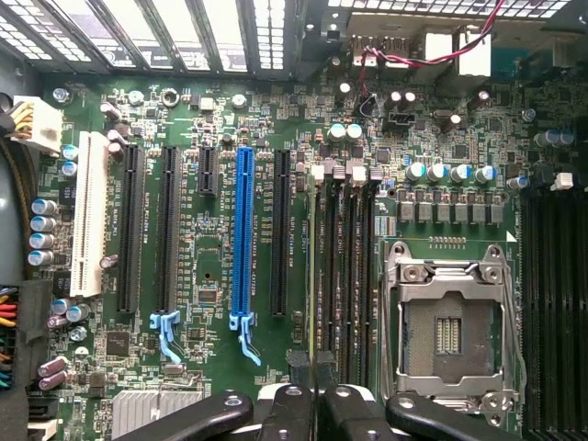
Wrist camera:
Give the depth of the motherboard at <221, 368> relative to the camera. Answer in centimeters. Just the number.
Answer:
19.9
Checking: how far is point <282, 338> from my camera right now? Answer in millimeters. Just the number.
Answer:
202
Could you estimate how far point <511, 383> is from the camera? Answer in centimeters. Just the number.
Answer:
20.2
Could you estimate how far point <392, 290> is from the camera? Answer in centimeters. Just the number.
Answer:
20.3
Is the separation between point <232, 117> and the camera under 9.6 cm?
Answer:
No
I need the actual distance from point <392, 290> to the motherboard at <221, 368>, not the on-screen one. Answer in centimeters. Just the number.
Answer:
10.5
